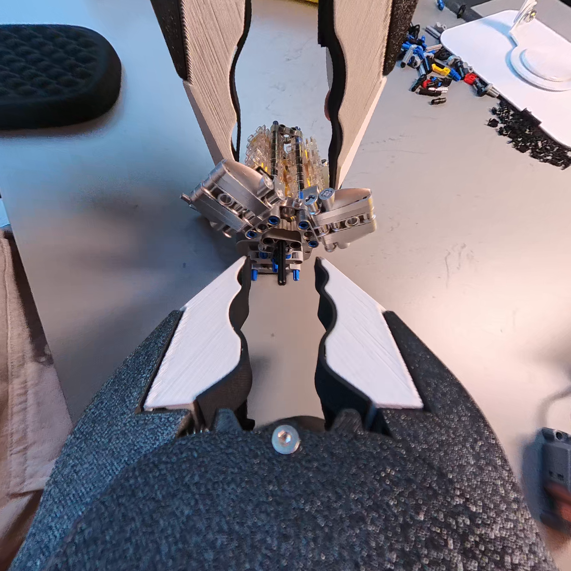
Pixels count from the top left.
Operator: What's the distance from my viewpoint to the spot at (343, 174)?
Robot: about 15.3 centimetres
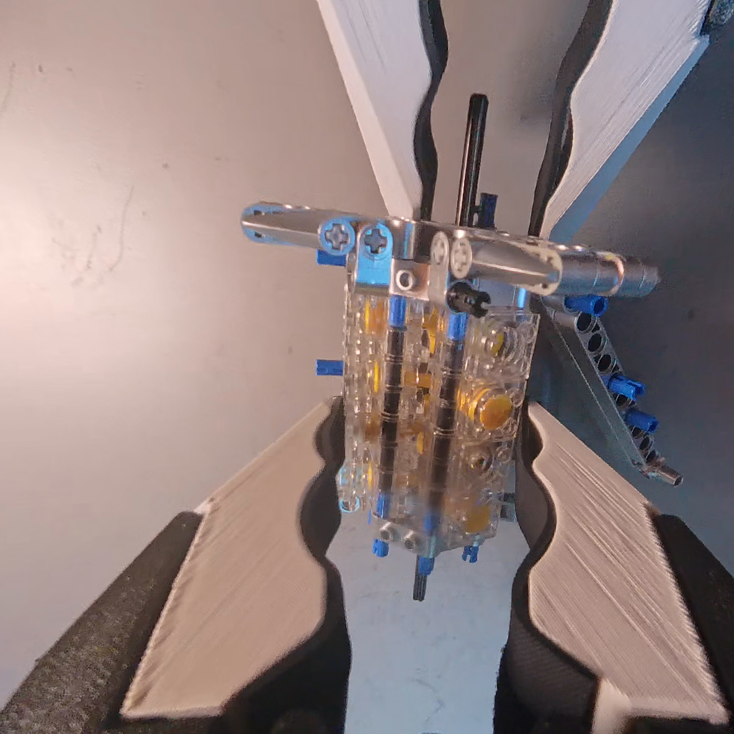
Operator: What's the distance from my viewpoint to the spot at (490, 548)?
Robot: about 19.2 centimetres
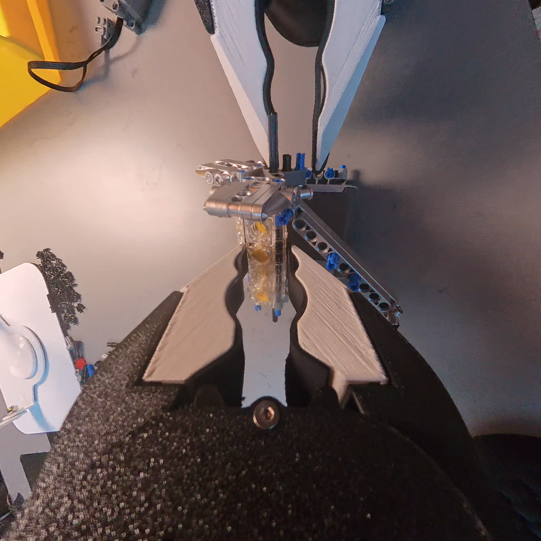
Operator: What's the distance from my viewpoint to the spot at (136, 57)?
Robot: about 21.9 centimetres
